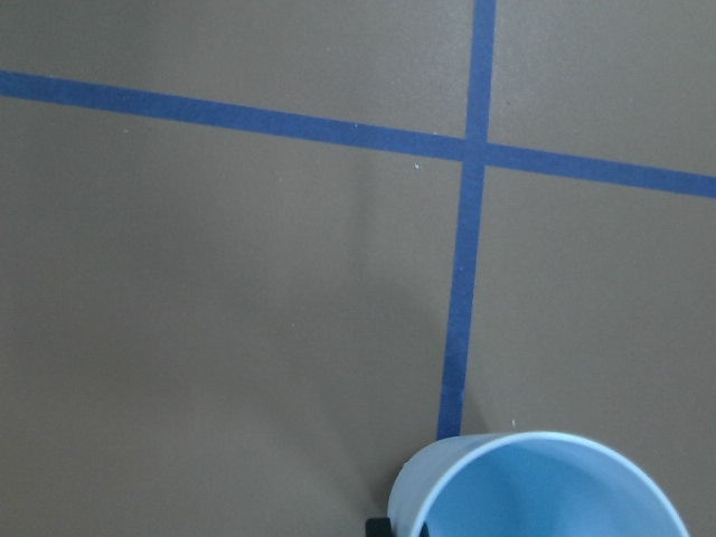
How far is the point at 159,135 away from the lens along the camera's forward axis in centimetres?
20.3

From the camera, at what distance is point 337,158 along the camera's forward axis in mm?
212

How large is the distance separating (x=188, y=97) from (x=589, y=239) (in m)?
0.177

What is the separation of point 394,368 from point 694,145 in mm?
170

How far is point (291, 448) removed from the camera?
203 mm

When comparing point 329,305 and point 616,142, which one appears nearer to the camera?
point 329,305

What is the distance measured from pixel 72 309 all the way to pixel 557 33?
0.760ft

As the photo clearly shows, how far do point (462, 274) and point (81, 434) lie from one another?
160 millimetres

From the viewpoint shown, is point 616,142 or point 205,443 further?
point 616,142

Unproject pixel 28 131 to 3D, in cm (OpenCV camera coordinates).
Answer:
(-12.5, -5.3, 19.6)

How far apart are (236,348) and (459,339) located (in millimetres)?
90

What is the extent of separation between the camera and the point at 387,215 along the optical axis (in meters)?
0.214

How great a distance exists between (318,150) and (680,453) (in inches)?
8.03

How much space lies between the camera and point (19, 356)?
192mm

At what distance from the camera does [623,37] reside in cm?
23.3

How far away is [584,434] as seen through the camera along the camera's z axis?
22.1 centimetres

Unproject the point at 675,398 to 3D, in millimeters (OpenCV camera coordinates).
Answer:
(139, 56, 227)

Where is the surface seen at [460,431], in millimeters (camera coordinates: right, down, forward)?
(42, 66, 213)

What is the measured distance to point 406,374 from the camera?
211mm

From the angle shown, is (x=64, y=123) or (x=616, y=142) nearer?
(x=64, y=123)

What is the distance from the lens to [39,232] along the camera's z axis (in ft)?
0.640
